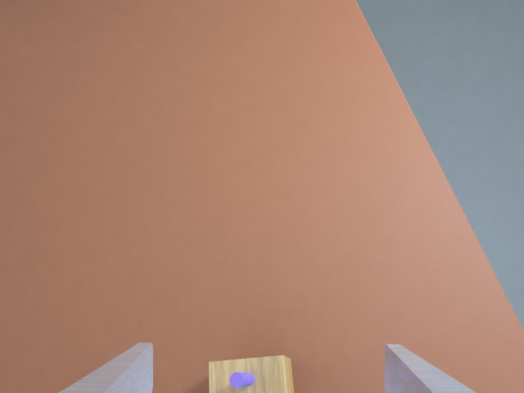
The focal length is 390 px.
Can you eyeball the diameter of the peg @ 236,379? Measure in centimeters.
~0.8cm

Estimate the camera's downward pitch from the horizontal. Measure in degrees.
~64 deg

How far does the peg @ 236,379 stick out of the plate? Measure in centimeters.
~4.1cm

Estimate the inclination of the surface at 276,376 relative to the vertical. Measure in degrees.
~90 deg

